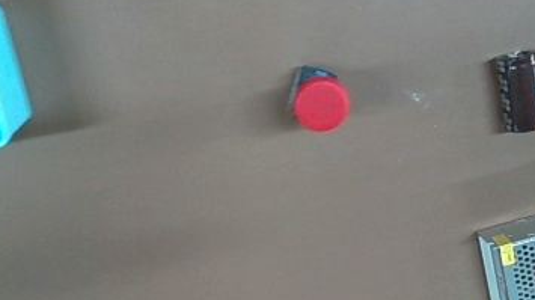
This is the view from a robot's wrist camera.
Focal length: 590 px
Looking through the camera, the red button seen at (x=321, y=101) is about 41 cm away.
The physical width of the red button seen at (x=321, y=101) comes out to 4 cm.
